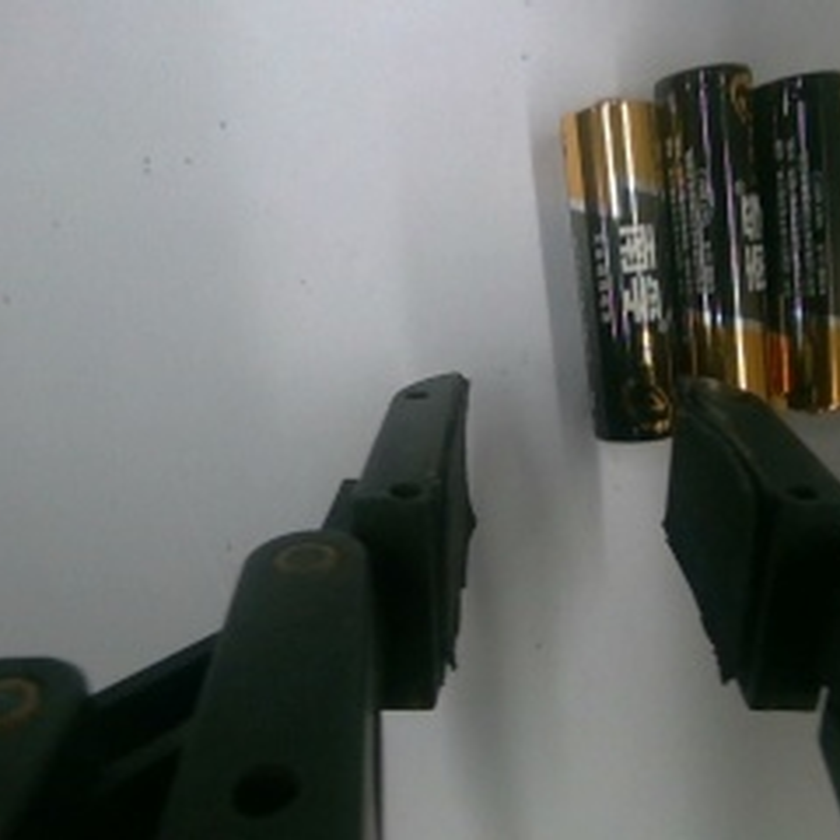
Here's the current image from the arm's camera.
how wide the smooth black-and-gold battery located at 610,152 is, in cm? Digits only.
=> 1.3
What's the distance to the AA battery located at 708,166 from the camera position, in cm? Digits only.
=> 10.7
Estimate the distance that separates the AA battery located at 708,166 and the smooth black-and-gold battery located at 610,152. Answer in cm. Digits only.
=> 1.4
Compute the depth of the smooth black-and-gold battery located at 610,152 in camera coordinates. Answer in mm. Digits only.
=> 109
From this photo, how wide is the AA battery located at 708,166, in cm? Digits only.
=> 1.2
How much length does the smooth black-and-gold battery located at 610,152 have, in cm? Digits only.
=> 4.9
